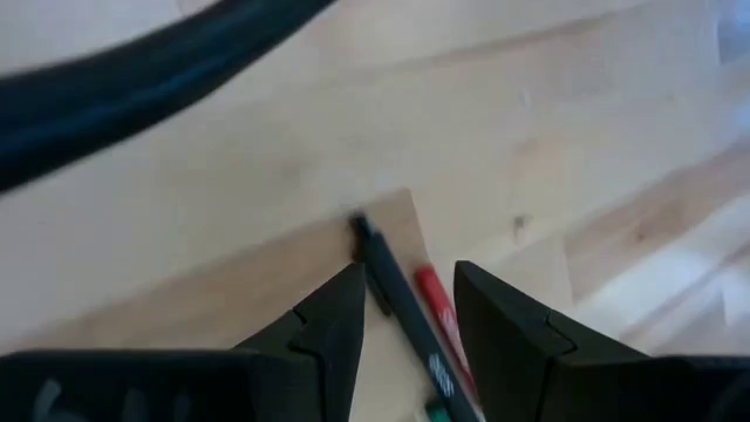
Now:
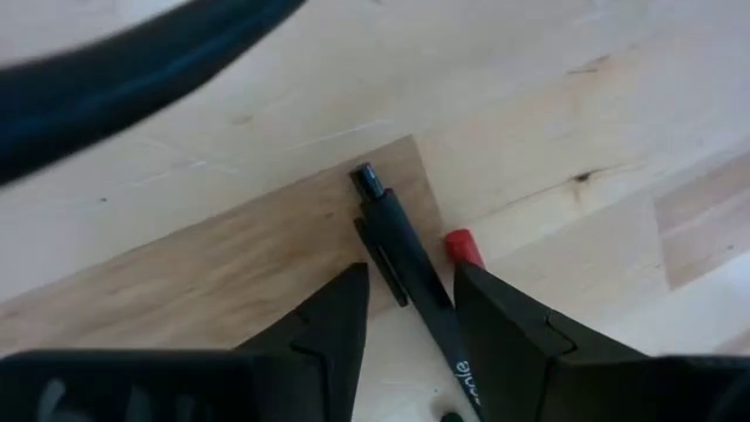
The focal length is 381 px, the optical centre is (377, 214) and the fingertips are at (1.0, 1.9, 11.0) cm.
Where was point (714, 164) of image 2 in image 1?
[605, 212]
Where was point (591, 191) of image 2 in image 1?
[524, 232]
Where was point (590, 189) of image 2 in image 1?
[523, 230]
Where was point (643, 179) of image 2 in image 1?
[558, 223]
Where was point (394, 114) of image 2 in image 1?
[390, 173]
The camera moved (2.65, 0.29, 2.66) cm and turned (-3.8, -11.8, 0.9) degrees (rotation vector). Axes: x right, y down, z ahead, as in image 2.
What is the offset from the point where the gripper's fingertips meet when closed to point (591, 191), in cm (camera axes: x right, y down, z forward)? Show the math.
Match in image 1: (524, 232)
Lens distortion: small
With the camera's turn undone = (524, 232) rotated by (3.8, 11.8, -0.9) degrees = (623, 204)
Shift in x = 623 − 591 = 32 px
Pixels from centre = 623 − 377 = 246 px
Depth = (focal length × move right − pixels from centre × move ahead) / shift = (381 × 2.65 − 246 × 2.66) / 32 = (1009.65 − 654.36) / 32 = 355.29 / 32 = 11.1 cm
Right of the camera = (x − centre x) × depth / focal length = (591 − 377) × 11.1 / 381 = 6.2 cm
Down from the camera = (y − centre y) × depth / focal length = (191 − 214) × 11.1 / 381 = -0.7 cm
From the fingertips = (right, down, depth) − fingertips = (6.2, -0.7, 11.1) − (1.0, 1.9, 11.0) = (5.2, -2.6, 0.1) cm
Between the fingers? no
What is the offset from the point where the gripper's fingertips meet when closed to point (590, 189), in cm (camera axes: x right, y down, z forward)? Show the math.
Match in image 1: (523, 230)
Lens distortion: small
With the camera's turn undone = (523, 230) rotated by (3.8, 11.8, -0.9) degrees = (622, 202)
Shift in x = 622 − 590 = 32 px
Pixels from centre = 622 − 377 = 245 px
Depth = (focal length × move right − pixels from centre × move ahead) / shift = (381 × 2.65 − 245 × 2.66) / 32 = (1009.65 − 651.7) / 32 = 357.95 / 32 = 11.2 cm
Right of the camera = (x − centre x) × depth / focal length = (590 − 377) × 11.2 / 381 = 6.3 cm
Down from the camera = (y − centre y) × depth / focal length = (189 − 214) × 11.2 / 381 = -0.7 cm
From the fingertips = (right, down, depth) − fingertips = (6.3, -0.7, 11.2) − (1.0, 1.9, 11.0) = (5.3, -2.6, 0.2) cm
Between the fingers? no
